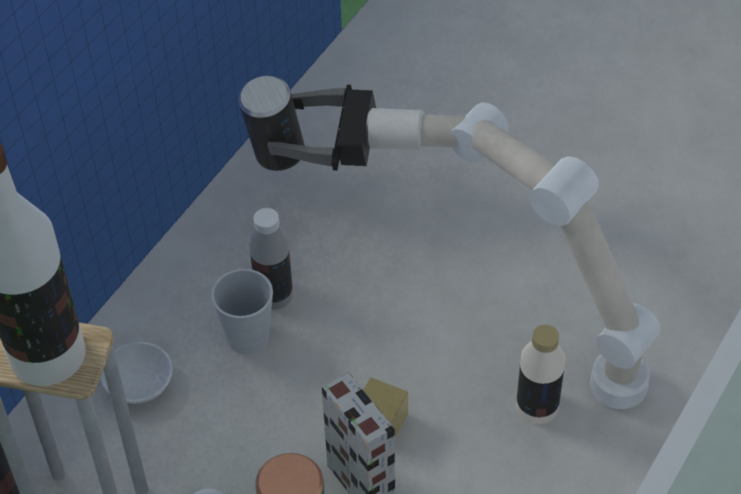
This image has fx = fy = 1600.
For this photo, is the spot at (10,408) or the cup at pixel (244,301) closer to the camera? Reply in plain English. the cup at pixel (244,301)
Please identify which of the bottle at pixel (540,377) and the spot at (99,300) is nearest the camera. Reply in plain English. The bottle at pixel (540,377) is nearer.
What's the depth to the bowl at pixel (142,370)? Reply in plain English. Looks like 1.95 m.
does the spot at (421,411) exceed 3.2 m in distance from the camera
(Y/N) N
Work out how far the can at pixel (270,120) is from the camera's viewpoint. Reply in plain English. Somewhere near 1.98 m.
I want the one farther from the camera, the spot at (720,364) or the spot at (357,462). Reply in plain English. The spot at (357,462) is the farther one.
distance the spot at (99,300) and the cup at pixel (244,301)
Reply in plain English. Approximately 0.68 m.
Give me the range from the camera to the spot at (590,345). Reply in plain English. It's roughly 1.97 m from the lens.
